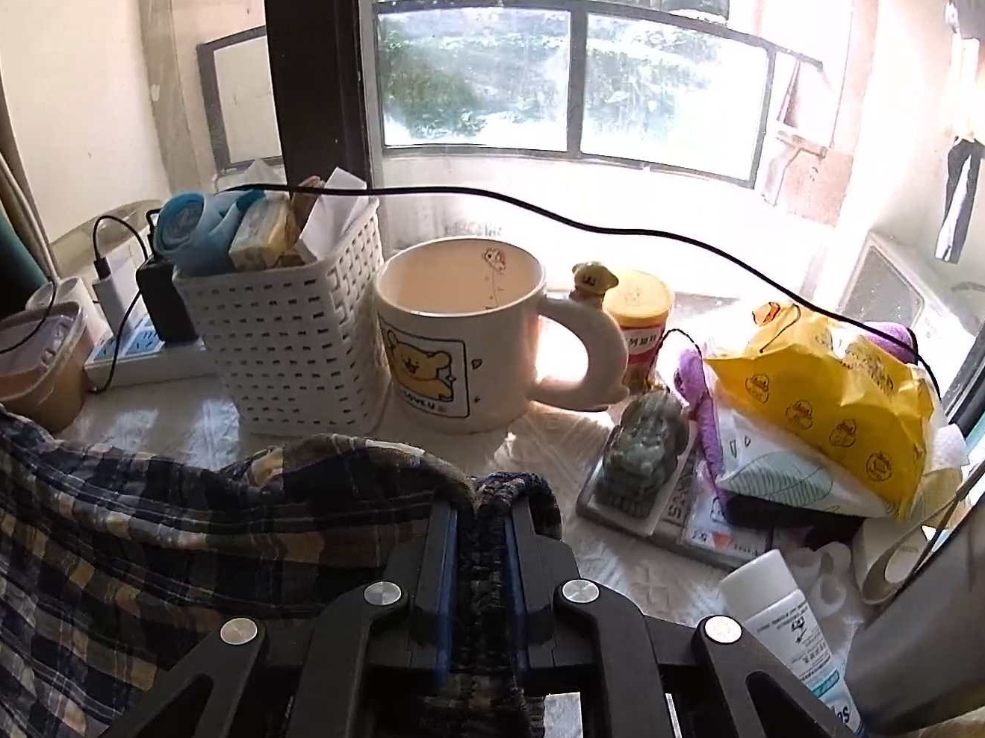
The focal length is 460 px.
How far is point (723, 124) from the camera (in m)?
0.33
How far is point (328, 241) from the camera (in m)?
0.20
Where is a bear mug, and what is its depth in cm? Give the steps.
Location: (476, 382)
Edges: (385, 349), (601, 309)
Apparent span = sqrt((601 - 385)^2 + (349 - 309)^2) = 220 px
True span ≈ 11.6 cm
Distance from the camera = focal length * true span / apparent span = 460 * 11.6 / 220 = 24.3 cm
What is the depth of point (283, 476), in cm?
13.9
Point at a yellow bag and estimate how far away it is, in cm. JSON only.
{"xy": [812, 375], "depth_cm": 18.9}
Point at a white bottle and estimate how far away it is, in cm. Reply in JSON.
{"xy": [762, 594], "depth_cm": 15.0}
